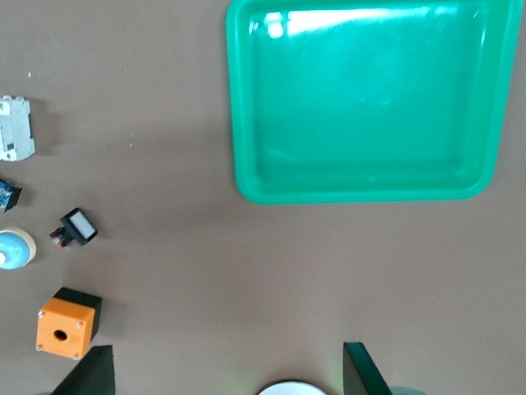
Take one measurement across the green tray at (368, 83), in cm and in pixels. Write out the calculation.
Actual size ≈ 33.3 cm
Opposite edges: (231, 98), (508, 82)
Apparent size = sqrt((508 - 231)^2 + (98 - 82)^2) = 277 px
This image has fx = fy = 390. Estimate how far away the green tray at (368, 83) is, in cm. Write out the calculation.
Distance = focal length * actual size / apparent size = 390 * 33.3 / 277 = 46.9 cm
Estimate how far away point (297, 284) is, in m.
0.601
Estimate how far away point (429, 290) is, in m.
0.588
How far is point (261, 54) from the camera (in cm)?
48.6
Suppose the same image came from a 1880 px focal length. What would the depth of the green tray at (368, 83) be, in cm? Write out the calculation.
Distance = focal length * actual size / apparent size = 1880 * 33.3 / 277 = 226.0 cm
